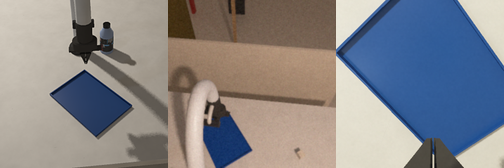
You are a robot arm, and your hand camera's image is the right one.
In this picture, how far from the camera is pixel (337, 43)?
The distance between the lens and pixel (337, 43) is 28.5 cm.
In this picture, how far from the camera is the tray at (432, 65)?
The distance between the lens and the tray at (432, 65) is 27.9 cm.
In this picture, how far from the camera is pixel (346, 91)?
The distance between the lens and pixel (346, 91) is 30.7 cm.
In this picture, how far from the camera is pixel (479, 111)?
The distance between the lens and pixel (479, 111) is 29.5 cm.
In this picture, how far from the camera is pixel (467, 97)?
The distance between the lens and pixel (467, 97) is 28.9 cm.
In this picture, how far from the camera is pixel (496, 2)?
The distance between the lens and pixel (496, 2) is 25.0 cm.
